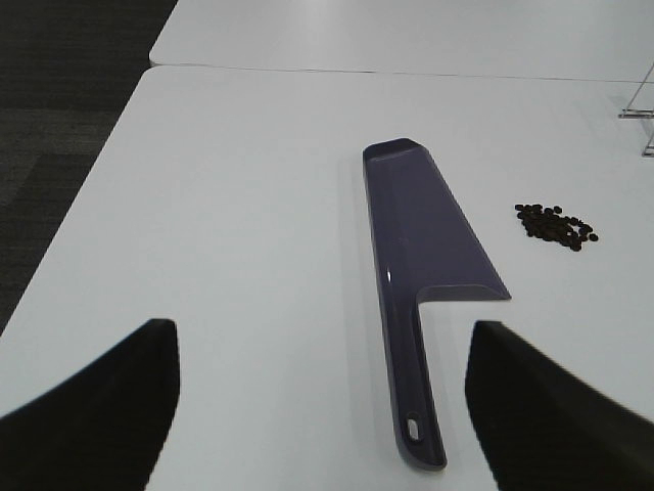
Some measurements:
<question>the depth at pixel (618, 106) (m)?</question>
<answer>0.607</answer>
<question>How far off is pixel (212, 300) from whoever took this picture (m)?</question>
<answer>0.423</answer>
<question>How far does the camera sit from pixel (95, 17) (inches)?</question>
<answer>88.9</answer>
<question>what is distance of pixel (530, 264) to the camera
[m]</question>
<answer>0.451</answer>
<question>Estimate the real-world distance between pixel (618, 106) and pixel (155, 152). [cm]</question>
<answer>54.0</answer>
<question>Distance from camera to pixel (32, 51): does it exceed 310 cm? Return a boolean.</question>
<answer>False</answer>
